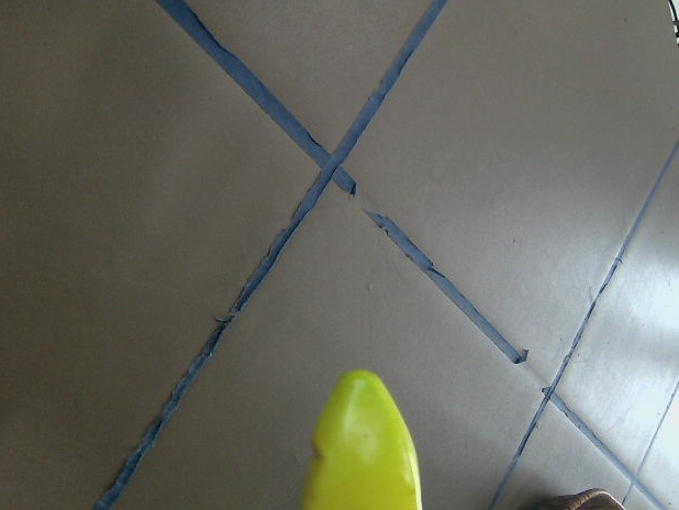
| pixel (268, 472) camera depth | 33.0 cm |
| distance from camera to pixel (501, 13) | 37.6 cm |
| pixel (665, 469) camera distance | 88.8 cm |
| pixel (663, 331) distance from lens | 72.9 cm |
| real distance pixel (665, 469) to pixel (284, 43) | 98.9 cm |
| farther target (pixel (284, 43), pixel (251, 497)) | pixel (251, 497) |
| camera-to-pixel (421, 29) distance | 33.1 cm |
